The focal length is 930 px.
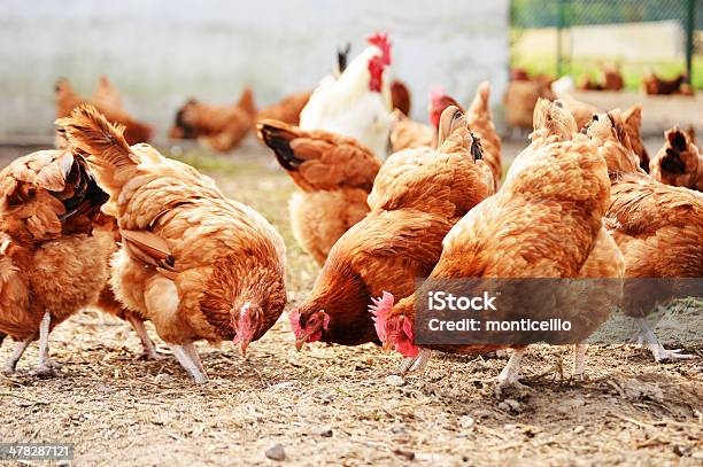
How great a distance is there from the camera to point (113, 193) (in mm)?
4922

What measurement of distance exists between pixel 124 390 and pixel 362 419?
4.48 ft

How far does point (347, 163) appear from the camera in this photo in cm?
643

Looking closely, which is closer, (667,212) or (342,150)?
(667,212)

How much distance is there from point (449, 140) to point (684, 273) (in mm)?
1443

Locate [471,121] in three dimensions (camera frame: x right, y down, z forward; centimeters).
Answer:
(90, -85, 696)

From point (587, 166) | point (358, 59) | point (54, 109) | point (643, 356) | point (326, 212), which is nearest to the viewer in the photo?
point (587, 166)

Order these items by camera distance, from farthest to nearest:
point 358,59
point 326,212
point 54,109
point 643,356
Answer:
point 54,109 → point 358,59 → point 326,212 → point 643,356

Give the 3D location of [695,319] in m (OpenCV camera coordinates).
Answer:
(2.07, 0.52, 5.57)

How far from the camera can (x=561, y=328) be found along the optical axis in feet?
13.6

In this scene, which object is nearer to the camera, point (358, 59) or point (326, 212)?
point (326, 212)

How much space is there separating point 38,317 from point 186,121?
327 inches

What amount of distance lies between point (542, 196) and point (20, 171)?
2614 mm

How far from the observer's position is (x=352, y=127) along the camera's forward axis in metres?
8.38

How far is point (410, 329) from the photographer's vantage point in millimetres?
4129

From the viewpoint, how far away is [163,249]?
4.66 m

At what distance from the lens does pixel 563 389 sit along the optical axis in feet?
13.9

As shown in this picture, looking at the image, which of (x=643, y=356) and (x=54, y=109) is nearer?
(x=643, y=356)

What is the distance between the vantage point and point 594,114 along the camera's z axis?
5.76 meters

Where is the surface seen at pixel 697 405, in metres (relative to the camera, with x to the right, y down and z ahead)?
(1.51, 0.75, 4.04)

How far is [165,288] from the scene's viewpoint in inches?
184

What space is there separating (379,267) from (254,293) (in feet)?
2.07

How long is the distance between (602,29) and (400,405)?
66.5ft
